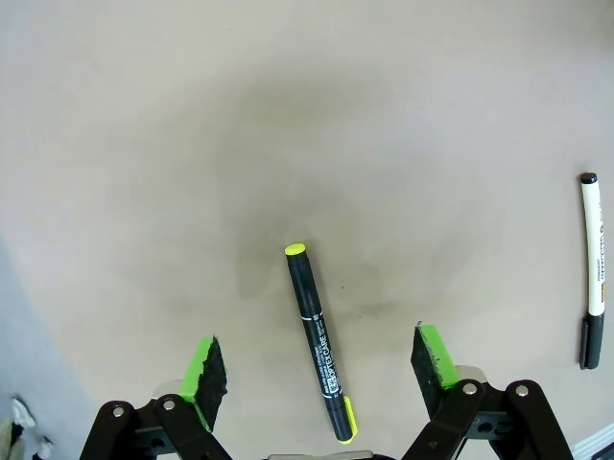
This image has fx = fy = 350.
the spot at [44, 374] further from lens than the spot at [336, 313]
yes
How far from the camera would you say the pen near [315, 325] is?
16.1 cm
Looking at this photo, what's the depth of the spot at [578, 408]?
20.3 cm
